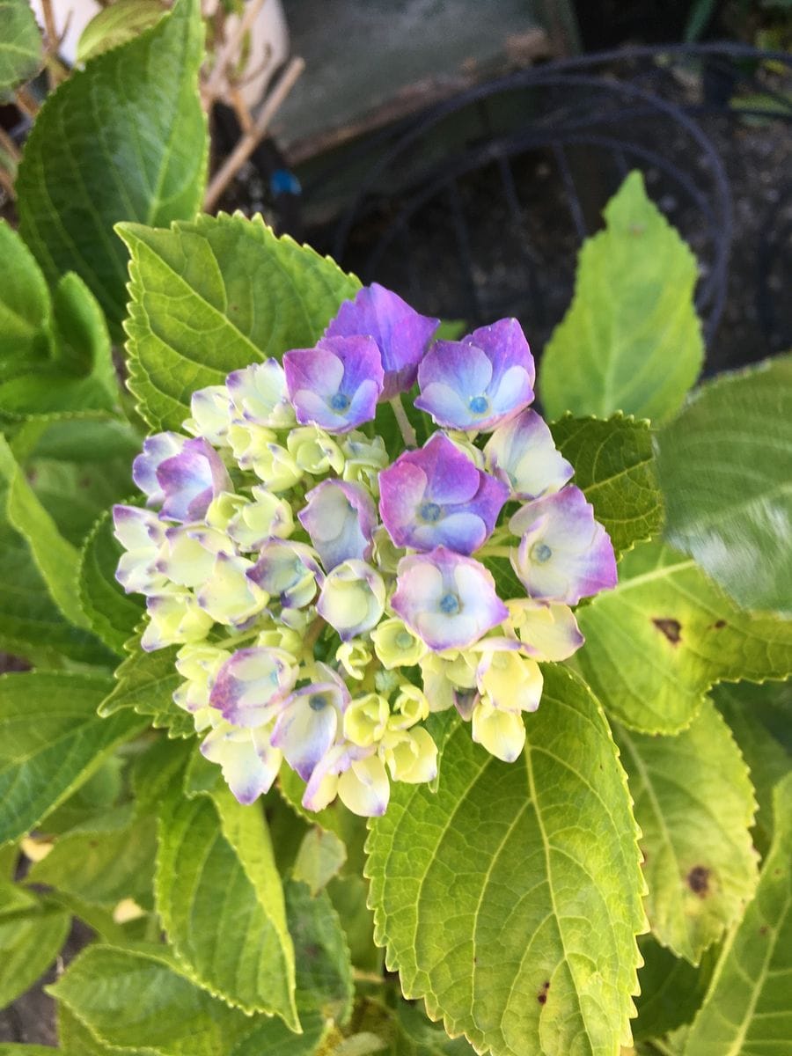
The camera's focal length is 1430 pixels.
So which is further, the purple hydrangea floret at pixel (439, 498) or the green leaf at pixel (692, 829)?
green leaf
how wide is the purple hydrangea floret at pixel (439, 498), more than 6 cm?
no
